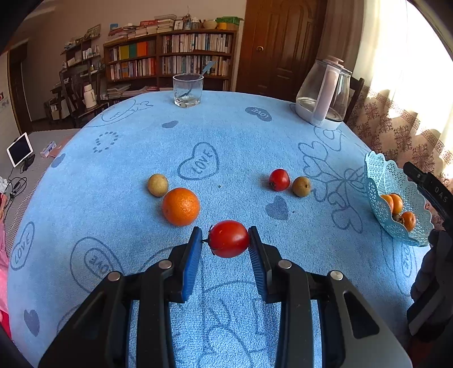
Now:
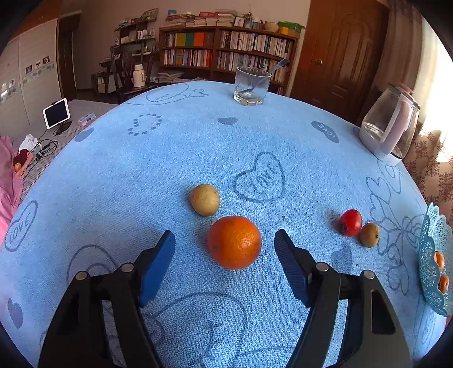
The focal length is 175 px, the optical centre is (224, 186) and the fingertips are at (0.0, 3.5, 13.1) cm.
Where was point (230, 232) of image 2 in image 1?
[172, 198]
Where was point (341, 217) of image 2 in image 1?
[269, 177]
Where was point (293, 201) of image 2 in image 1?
[226, 173]
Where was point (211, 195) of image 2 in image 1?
[160, 180]
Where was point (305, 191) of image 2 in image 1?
[237, 164]
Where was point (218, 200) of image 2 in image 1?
[166, 183]
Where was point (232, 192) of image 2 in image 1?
[177, 177]
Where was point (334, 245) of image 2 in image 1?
[267, 199]
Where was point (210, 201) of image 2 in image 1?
[160, 184]
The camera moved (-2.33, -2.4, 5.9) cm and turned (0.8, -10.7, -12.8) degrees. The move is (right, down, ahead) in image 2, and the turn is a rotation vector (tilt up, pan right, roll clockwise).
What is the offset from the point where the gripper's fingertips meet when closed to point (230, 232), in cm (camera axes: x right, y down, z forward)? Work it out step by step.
Match in image 1: (172, 198)
Lens distortion: small
With the camera's turn undone = (172, 198) rotated by (-0.8, 10.7, 12.8) degrees = (204, 192)
Shift in y = 192 - 232 = -40 px
Pixels from centre = 192 - 186 = 6 px
Depth = (focal length * move down - pixels from centre * move ahead) / shift = (175 * (-2.4) - 6 * 5.9) / (-40) = (-420 - 35.4) / (-40) = -455.4 / (-40) = 11.4 cm
Right of the camera = (x - centre x) * depth / focal length = (230 - 224) * 11.4 / 175 = 0.4 cm
Down from the camera = (y - centre y) * depth / focal length = (232 - 186) * 11.4 / 175 = 3.0 cm
Offset = (right, down, depth) - fingertips = (0.4, 3.0, 11.4) - (0.0, 3.5, 13.1) = (0.4, -0.5, -1.7) cm
If I closed now, would that point be between the fingertips? yes
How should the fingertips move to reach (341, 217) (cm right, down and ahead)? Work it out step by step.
Match in image 1: (269, 177)
Lens distortion: too large to triangulate
Estimated depth ≈ 15.5 cm
Right of the camera ≈ 12.6 cm
Down from the camera ≈ 3.3 cm
Offset = (right, down, depth) - fingertips = (12.6, 3.3, 15.5) - (0.0, 3.5, 13.1) = (12.6, -0.2, 2.4) cm
If I closed now, would that point be between the fingertips? no
